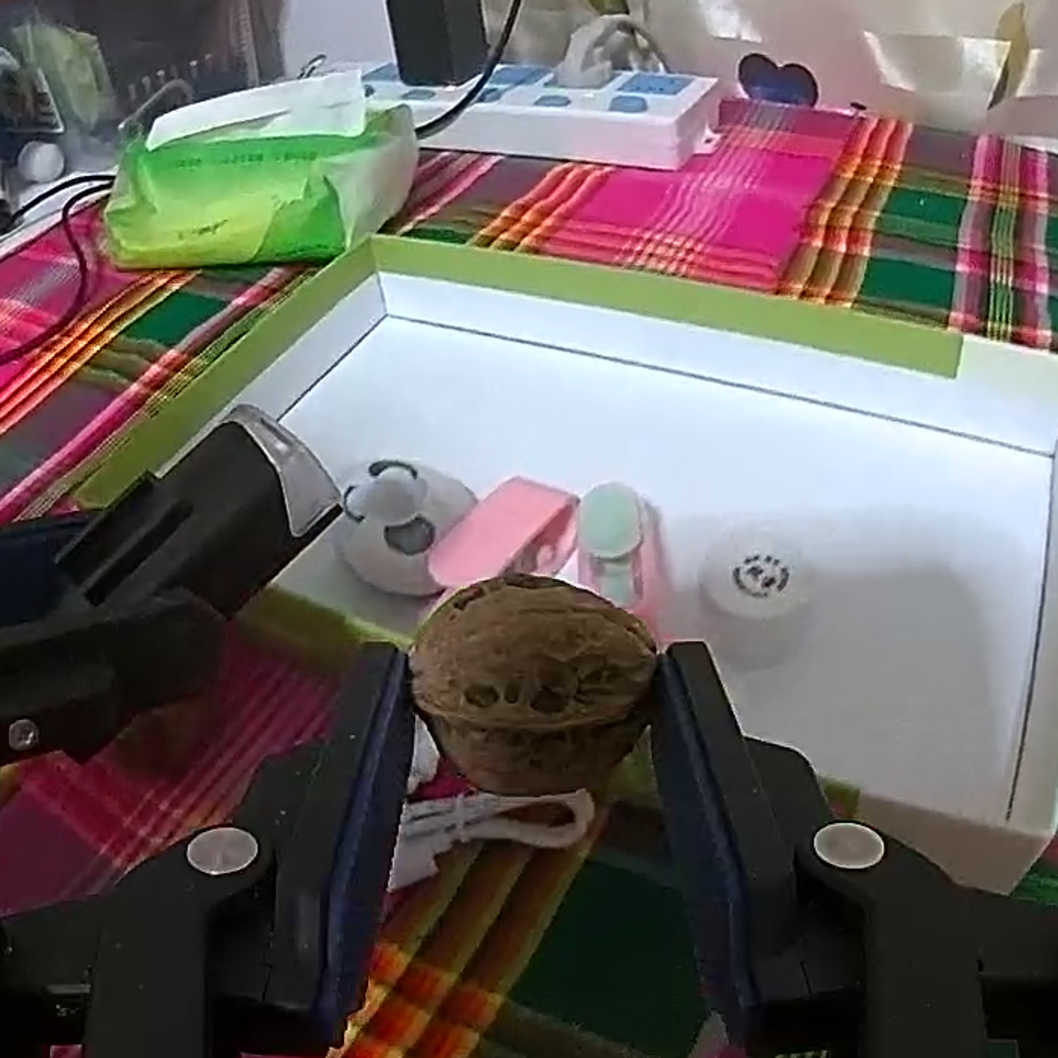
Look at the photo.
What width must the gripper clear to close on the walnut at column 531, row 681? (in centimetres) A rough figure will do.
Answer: 3 centimetres
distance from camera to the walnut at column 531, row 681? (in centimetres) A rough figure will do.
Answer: 11 centimetres
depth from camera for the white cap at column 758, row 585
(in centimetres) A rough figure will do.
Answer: 21 centimetres
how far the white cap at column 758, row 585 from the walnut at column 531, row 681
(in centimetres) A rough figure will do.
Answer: 11 centimetres
